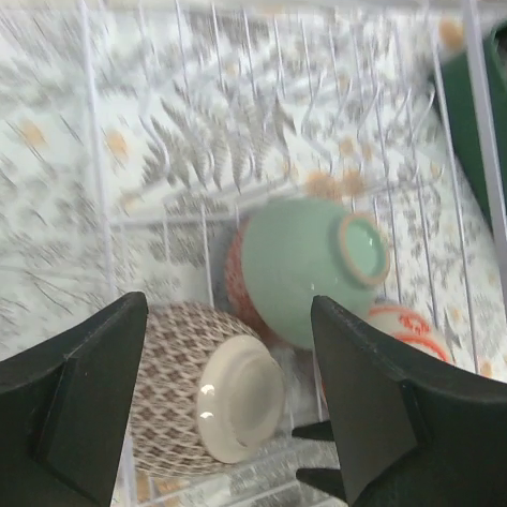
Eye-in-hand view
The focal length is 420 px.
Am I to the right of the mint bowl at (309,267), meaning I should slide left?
No
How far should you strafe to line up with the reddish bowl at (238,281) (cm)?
Maybe 0.6cm to the right.
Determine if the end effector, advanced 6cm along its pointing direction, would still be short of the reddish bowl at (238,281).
Yes
